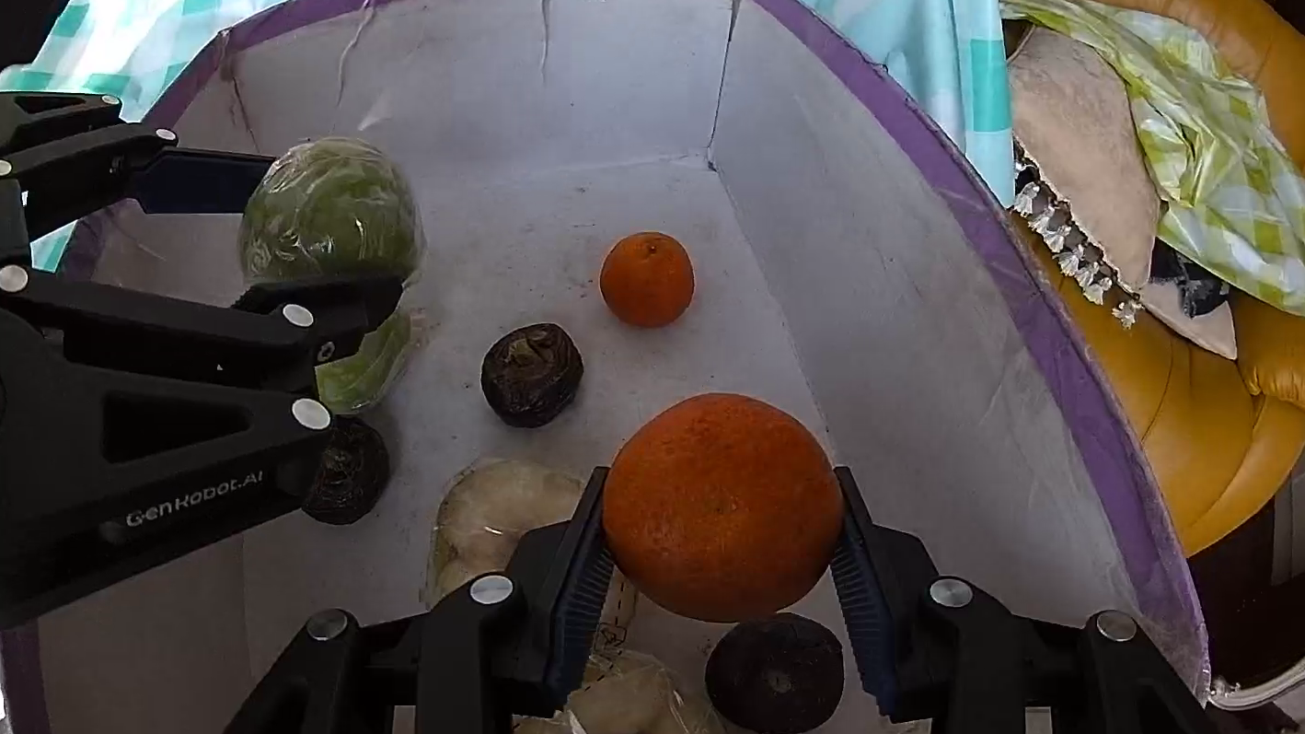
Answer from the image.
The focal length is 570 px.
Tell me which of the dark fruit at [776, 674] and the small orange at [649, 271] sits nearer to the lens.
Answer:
The dark fruit
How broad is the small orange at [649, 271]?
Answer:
0.036 m
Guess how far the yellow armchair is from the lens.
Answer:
0.591 m
